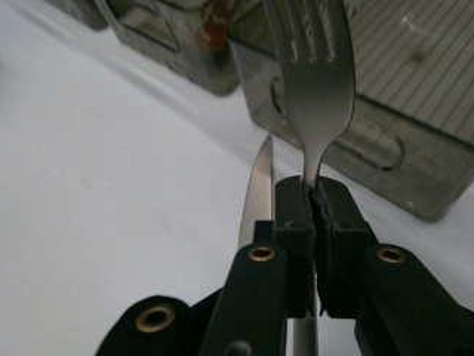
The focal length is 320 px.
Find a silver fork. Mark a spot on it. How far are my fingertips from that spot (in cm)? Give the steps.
Where the fingertips would meet: at (300, 196), depth ≈ 11.2 cm
Silver fork: at (316, 63), depth ≈ 9.5 cm
Forward = object depth - fingertip depth = 9.5 - 11.2 = -1.7 cm
Right of the fingertips ≈ 0.3 cm
Down from the fingertips ≈ -4.0 cm
Straight-line distance = sqrt(forward^2 + right^2 + down^2) = sqrt((-1.7)^2 + 0.3^2 + (-4.0)^2) = 4.4 cm
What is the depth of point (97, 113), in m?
0.271
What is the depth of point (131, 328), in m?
0.053
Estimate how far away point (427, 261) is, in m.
0.178
